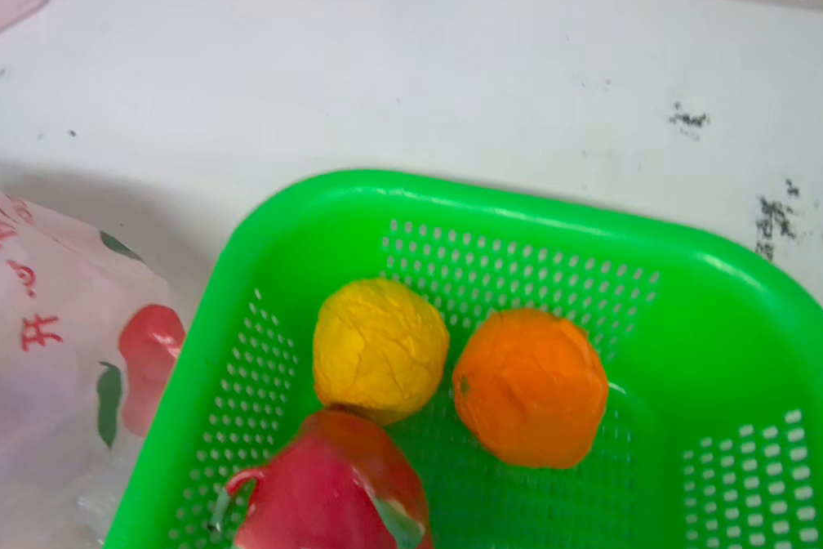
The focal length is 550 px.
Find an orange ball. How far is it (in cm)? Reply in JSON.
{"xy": [527, 386], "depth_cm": 24.4}
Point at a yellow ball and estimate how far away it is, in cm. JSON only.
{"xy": [380, 350], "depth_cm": 25.7}
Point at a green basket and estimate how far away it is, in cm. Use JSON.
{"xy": [497, 203], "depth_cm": 25.7}
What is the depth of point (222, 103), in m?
0.430
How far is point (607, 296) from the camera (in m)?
0.272
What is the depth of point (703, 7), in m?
0.460
